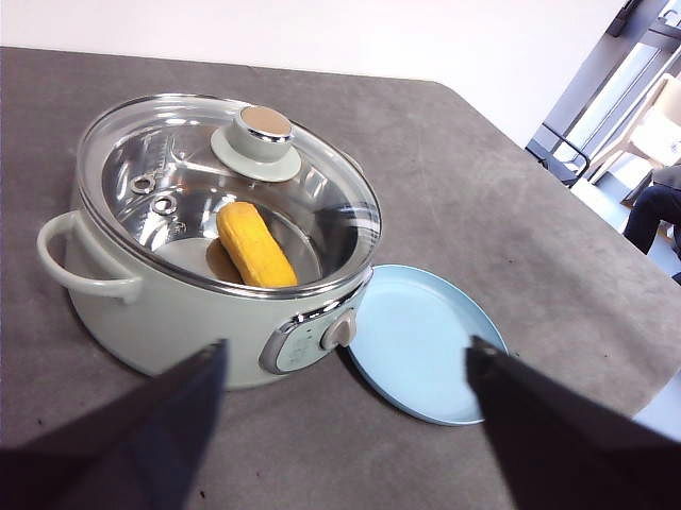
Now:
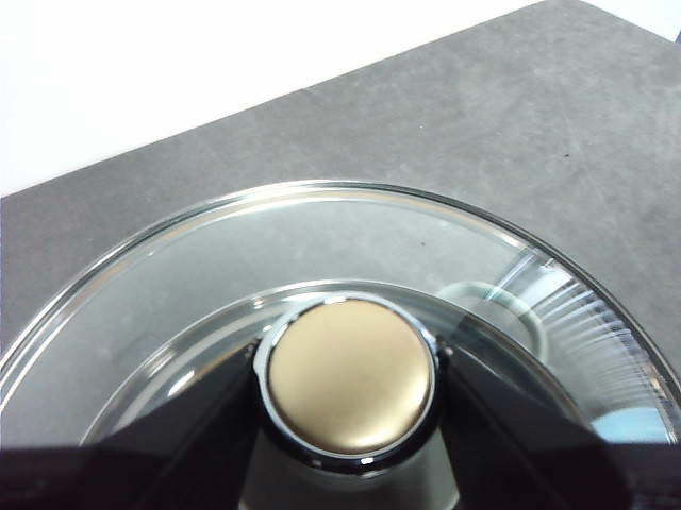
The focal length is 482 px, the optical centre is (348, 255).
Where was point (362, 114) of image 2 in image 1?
[286, 94]
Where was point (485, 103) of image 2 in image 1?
[371, 118]
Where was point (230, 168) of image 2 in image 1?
[183, 89]
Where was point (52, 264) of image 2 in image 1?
[34, 95]
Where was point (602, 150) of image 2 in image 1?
[436, 165]
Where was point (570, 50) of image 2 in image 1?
[435, 112]
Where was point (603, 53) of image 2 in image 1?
[455, 121]
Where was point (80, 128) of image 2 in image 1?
[79, 20]
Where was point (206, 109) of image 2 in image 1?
[173, 49]
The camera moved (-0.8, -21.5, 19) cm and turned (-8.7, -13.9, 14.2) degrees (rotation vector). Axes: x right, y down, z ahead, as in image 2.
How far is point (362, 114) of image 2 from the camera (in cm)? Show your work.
In image 1: (286, 94)
Lens distortion: small
Without the rotation = (286, 94) rotated by (8.7, 13.9, -14.2) degrees = (353, 18)
Disparity in y = 18 - 114 = -96 px
Pixels from centre = 18 - 255 = -237 px
Depth = (focal length * move down - pixels from centre * move ahead) / disparity = (482 * (-21.5) - (-237) * 19) / (-96) = (-10363 - (-4503)) / (-96) = -5860 / (-96) = 61.0 cm
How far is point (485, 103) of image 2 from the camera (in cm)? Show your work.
In image 1: (371, 118)
Lens distortion: small
Without the rotation = (371, 118) rotated by (8.7, 13.9, -14.2) degrees = (448, 12)
Disparity in y = 12 - 103 = -91 px
Pixels from centre = 12 - 255 = -243 px
Depth = (focal length * move down - pixels from centre * move ahead) / disparity = (482 * (-21.5) - (-243) * 19) / (-91) = (-10363 - (-4617)) / (-91) = -5746 / (-91) = 63.1 cm
